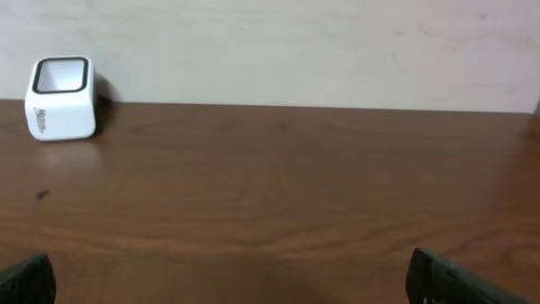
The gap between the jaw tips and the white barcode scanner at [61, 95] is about 449 millimetres.
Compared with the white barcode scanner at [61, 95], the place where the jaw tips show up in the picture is lower.
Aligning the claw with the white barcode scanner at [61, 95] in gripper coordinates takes 223 millimetres left and 52 millimetres down.
